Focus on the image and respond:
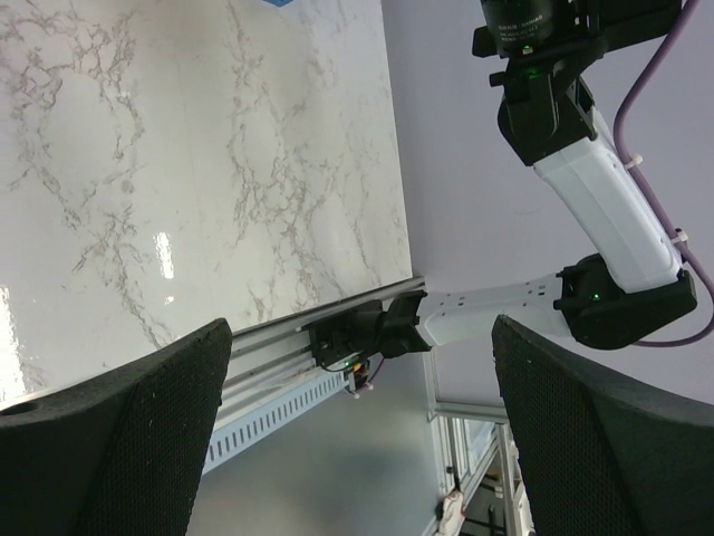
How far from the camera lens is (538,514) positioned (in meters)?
0.11

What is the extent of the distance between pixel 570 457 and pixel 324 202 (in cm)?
62.1

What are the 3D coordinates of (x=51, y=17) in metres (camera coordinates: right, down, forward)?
(-0.270, -0.218, 0.375)

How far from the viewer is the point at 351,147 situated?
2.500ft

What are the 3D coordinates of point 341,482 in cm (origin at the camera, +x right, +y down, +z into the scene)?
(-3.3, 32.9, 67.0)

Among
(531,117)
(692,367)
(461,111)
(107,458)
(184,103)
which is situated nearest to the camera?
(107,458)

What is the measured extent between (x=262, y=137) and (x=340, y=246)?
8.44 inches

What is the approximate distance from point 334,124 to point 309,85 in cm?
7.5

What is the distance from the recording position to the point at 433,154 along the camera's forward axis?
913mm

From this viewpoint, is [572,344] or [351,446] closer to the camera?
[351,446]

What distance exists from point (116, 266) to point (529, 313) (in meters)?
0.44

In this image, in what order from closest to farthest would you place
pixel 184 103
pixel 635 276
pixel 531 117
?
pixel 531 117
pixel 635 276
pixel 184 103

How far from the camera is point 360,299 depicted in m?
0.75

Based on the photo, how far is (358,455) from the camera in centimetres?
71.3

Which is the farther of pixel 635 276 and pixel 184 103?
pixel 184 103

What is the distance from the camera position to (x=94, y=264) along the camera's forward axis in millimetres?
392

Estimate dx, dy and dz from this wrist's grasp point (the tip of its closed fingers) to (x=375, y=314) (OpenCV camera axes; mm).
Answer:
(20, 50, 518)

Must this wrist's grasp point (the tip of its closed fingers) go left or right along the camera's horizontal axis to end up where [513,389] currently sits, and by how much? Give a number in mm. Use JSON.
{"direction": "right", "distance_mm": 44}

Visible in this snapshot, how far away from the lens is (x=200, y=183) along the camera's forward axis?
1.621ft

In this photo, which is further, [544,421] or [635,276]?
[635,276]

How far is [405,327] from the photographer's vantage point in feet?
1.99

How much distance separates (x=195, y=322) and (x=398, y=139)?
24.65 inches

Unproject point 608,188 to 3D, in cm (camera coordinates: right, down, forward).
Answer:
(21.0, -6.9, 37.1)

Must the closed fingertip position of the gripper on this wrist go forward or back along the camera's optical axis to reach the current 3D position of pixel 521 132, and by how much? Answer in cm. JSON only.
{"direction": "forward", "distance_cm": 19.1}

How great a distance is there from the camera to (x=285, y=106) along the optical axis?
62.3 centimetres

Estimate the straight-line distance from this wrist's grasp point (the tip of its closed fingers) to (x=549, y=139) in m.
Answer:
0.28

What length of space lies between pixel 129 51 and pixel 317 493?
0.59 metres
